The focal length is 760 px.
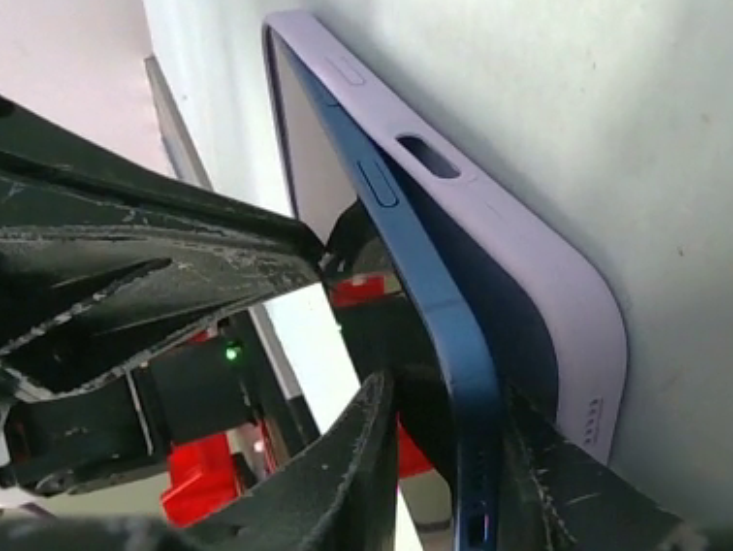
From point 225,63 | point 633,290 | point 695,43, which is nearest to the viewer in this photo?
point 695,43

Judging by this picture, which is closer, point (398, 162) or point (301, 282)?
point (398, 162)

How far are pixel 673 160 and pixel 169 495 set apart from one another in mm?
822

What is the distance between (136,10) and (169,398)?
13.38 inches

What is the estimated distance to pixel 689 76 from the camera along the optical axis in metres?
0.088

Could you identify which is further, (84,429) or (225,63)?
(84,429)

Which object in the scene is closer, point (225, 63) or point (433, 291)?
point (433, 291)

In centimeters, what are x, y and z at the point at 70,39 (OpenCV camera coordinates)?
(-23.9, -19.2, 64.3)

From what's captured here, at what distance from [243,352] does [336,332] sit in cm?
21.6

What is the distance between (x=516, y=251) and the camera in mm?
118

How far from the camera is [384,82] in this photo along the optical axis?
0.180 metres

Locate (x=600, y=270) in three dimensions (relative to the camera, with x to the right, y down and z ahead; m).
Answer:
(0.037, -0.001, 0.117)

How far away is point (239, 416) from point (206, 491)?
382mm

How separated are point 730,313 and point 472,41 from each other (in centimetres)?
7.0

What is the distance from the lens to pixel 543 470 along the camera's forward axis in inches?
3.55

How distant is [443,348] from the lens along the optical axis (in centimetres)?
11.8

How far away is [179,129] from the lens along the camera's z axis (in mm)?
586

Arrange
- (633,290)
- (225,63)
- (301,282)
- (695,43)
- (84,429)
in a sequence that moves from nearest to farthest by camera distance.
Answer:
(695,43) < (633,290) < (301,282) < (225,63) < (84,429)

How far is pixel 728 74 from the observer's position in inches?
3.23

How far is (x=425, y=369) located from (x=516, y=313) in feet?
0.075

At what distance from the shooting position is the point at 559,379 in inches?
4.34

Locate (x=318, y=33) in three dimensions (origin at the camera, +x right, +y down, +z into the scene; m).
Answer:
(-0.012, -0.061, 0.194)

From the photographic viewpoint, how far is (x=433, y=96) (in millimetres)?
157
